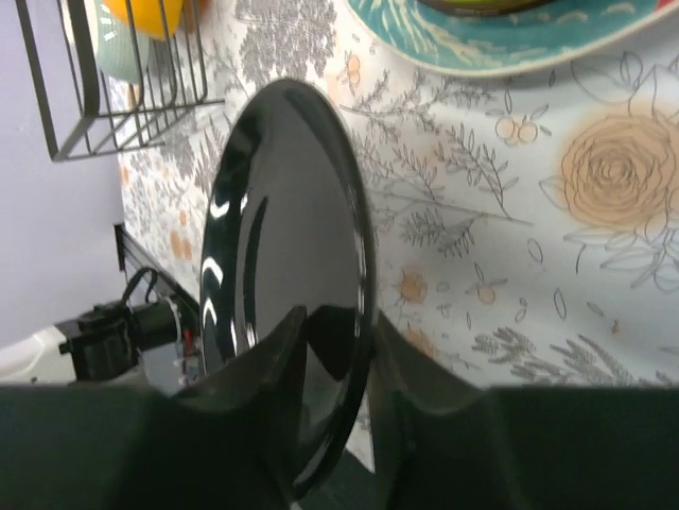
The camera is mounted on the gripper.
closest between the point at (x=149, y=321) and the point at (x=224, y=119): the point at (x=224, y=119)
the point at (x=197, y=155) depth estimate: 17.2 inches
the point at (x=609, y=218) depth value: 6.1 inches
